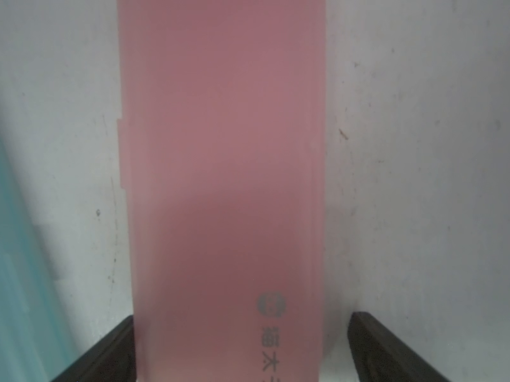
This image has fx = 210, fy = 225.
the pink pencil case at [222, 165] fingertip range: 6 cm
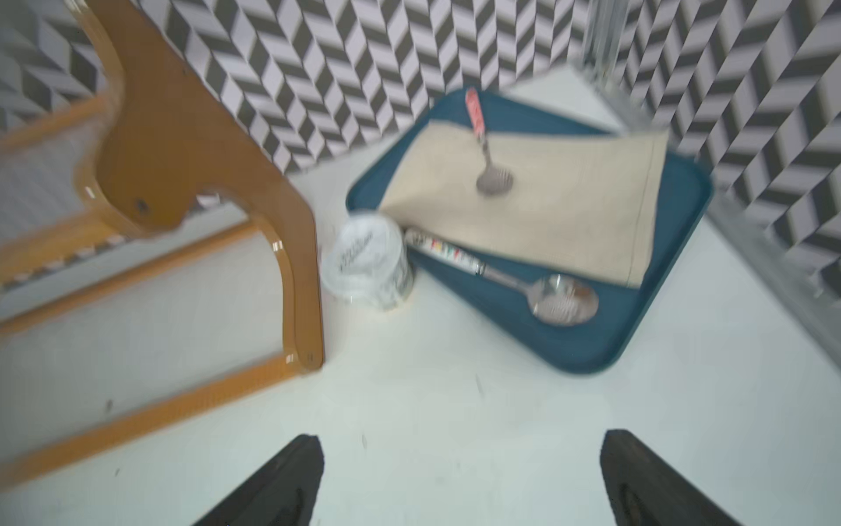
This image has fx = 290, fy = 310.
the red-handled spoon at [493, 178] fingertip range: 25 cm
